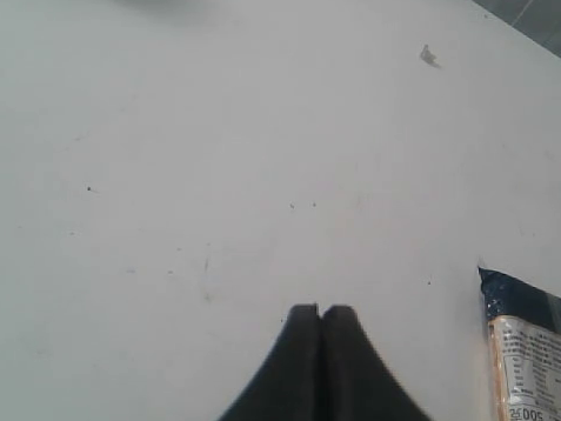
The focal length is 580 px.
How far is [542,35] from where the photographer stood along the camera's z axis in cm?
73.0

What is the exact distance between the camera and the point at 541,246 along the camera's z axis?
401 mm

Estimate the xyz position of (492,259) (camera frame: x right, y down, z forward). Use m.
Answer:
(0.137, 0.032, 0.369)

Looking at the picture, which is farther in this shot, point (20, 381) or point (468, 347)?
point (468, 347)

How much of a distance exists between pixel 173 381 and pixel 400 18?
425 millimetres

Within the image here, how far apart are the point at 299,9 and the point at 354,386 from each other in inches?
16.92

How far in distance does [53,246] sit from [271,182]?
0.405 feet

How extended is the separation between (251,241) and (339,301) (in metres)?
0.054

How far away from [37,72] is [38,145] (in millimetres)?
53

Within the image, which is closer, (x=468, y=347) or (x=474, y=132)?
(x=468, y=347)

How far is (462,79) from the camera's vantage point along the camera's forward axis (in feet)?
1.679

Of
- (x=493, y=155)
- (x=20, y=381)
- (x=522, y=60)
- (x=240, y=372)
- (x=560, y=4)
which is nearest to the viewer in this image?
(x=20, y=381)

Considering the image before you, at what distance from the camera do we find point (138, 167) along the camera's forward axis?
0.296 m

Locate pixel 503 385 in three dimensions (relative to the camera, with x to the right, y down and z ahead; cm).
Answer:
(11.0, 8.6, 28.3)

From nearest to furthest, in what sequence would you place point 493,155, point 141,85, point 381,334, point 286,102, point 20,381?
1. point 20,381
2. point 381,334
3. point 141,85
4. point 286,102
5. point 493,155

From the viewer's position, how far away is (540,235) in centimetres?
40.9

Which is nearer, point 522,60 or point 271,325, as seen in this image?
point 271,325

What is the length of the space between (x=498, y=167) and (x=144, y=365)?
1.054ft

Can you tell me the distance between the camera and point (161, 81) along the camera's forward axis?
0.346m

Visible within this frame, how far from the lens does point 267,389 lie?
0.085 m

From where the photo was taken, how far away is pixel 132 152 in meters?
0.301

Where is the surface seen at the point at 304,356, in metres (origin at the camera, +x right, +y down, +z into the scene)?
(0.004, 0.024, 0.094)

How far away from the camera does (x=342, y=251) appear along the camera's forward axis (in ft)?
1.044
